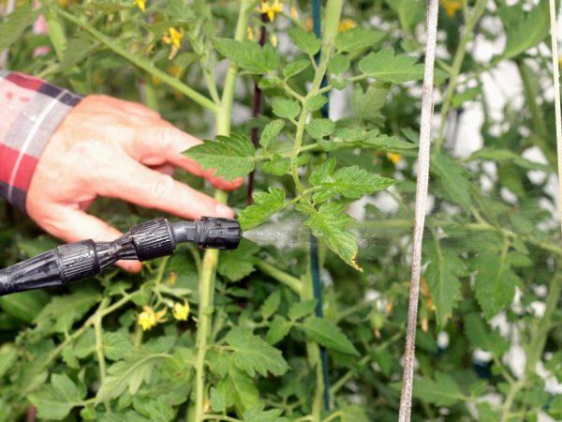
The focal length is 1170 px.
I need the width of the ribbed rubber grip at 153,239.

23 millimeters

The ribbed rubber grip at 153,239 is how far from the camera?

759 millimeters

